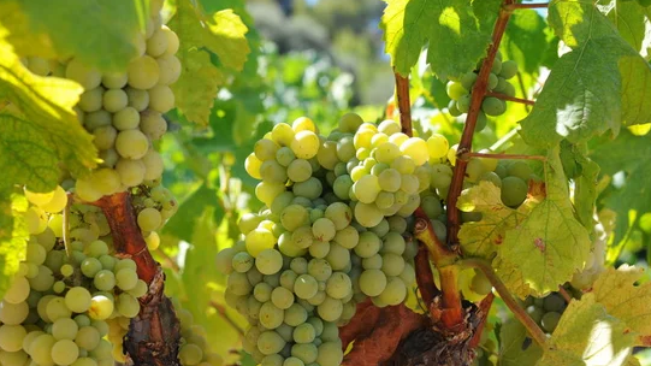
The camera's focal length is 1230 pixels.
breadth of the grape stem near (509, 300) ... 7 mm
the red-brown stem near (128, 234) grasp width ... 17 mm
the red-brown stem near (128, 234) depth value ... 715 mm
